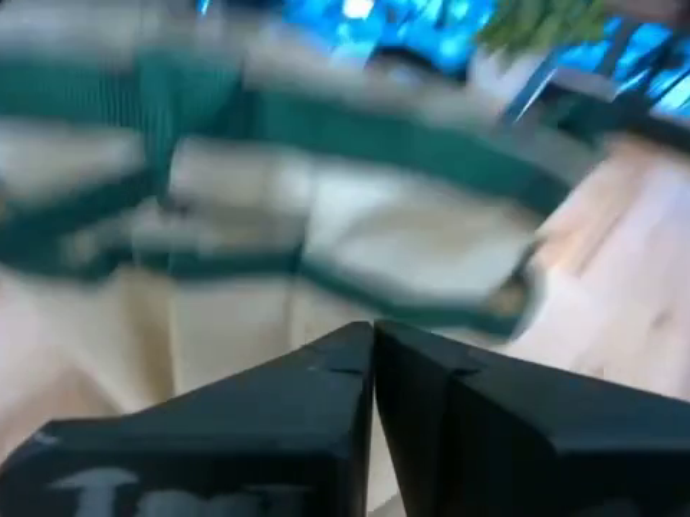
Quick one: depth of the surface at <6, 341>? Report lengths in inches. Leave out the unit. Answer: 8.5
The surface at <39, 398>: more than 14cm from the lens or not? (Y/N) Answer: Y.
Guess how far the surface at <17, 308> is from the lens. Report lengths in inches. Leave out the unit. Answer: 9.2
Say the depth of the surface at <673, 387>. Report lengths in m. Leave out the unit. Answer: 0.262
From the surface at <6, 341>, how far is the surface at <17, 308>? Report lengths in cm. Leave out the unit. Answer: 2.2
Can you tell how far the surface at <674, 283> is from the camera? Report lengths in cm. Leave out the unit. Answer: 33.7
